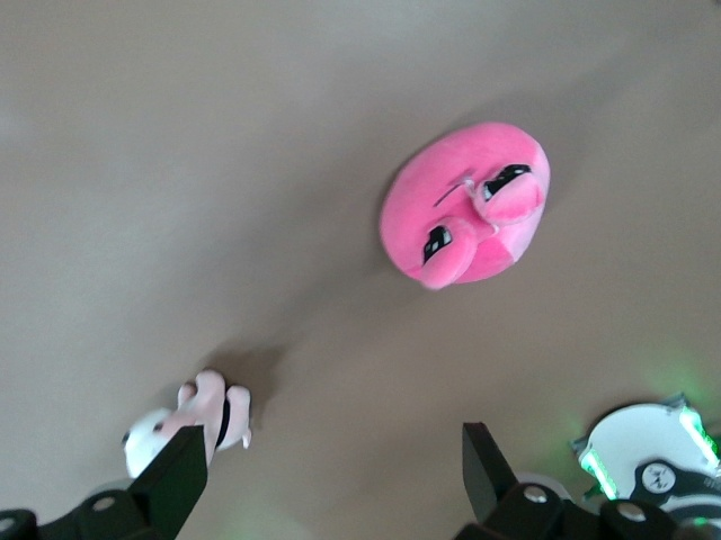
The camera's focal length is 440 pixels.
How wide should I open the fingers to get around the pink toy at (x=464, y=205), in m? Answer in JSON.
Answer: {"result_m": 0.185}
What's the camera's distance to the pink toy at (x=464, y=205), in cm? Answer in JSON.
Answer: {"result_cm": 38.5}
